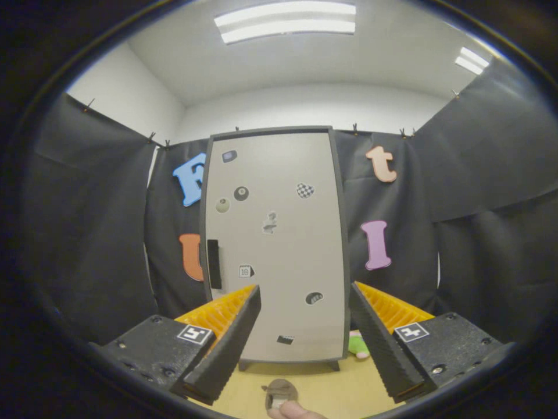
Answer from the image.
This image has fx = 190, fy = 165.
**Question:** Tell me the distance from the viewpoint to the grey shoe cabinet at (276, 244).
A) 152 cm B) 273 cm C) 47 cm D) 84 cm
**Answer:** C

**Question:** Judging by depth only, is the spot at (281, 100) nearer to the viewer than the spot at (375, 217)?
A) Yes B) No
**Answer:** B

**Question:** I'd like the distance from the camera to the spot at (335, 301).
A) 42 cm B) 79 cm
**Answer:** A

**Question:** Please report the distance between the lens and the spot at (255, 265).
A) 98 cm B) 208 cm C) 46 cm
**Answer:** C

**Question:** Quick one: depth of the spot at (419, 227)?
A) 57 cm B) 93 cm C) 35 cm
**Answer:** B

